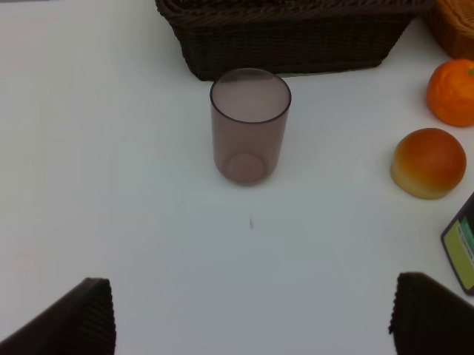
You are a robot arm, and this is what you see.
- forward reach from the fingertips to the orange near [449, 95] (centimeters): 36.6
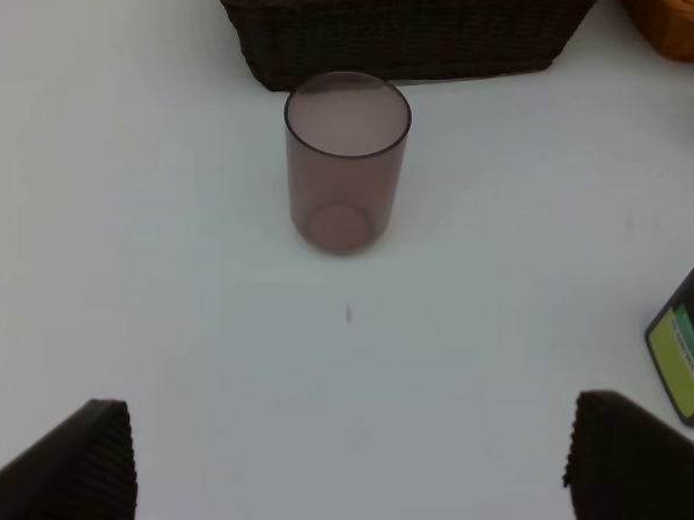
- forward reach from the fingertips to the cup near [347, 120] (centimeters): 29.3
